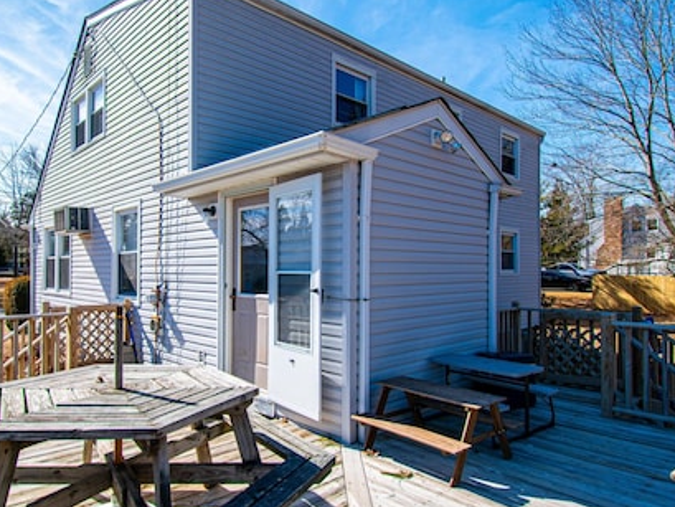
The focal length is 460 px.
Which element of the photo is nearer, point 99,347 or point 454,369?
point 454,369

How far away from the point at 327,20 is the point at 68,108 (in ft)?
19.1

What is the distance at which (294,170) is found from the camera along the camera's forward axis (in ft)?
15.0

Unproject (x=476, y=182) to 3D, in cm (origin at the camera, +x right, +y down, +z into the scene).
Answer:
(168, -88, 597)

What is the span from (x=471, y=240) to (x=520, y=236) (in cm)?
753

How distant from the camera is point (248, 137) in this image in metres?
6.36

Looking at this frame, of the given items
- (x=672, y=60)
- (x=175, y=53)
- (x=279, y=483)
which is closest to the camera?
(x=279, y=483)

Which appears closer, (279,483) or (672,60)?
(279,483)

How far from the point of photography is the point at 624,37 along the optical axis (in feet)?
38.1

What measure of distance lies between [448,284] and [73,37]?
8508mm

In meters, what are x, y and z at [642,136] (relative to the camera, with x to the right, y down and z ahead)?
(7.19, -2.78, 11.99)

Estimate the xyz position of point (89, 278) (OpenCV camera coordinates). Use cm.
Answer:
(-469, 47, 806)

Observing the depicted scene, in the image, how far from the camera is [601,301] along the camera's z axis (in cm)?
1739

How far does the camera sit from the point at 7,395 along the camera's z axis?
2258mm

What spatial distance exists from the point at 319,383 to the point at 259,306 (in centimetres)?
125

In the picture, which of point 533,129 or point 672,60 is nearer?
point 672,60

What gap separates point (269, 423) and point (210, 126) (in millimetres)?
4222

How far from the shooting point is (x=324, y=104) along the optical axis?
7.43m

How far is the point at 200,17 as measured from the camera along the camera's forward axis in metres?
5.90

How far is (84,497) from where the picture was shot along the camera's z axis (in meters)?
2.24

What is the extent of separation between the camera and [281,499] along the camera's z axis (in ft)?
6.91

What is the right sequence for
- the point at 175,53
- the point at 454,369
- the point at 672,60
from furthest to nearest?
1. the point at 672,60
2. the point at 175,53
3. the point at 454,369

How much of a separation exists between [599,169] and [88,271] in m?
12.4
